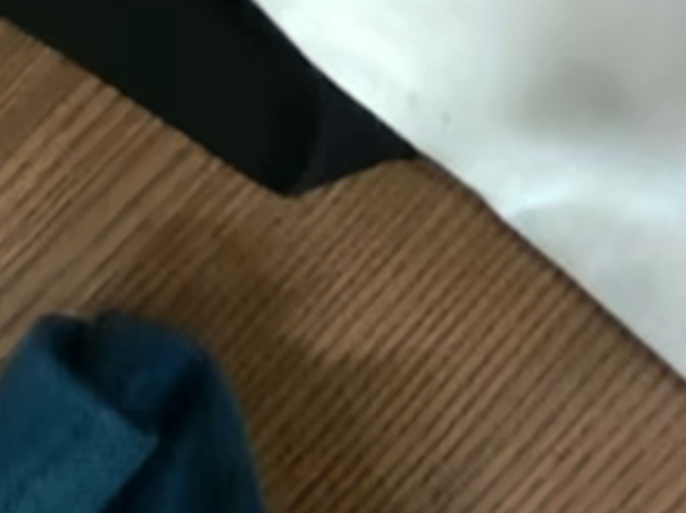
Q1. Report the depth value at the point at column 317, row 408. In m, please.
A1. Approximately 0.161 m.

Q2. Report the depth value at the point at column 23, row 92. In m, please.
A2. Approximately 0.163 m.

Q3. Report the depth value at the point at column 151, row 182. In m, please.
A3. Approximately 0.162 m.

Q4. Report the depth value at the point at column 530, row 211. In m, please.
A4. Approximately 0.153 m.

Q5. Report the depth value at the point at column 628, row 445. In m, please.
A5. Approximately 0.158 m.

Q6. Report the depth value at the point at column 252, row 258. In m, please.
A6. Approximately 0.161 m.

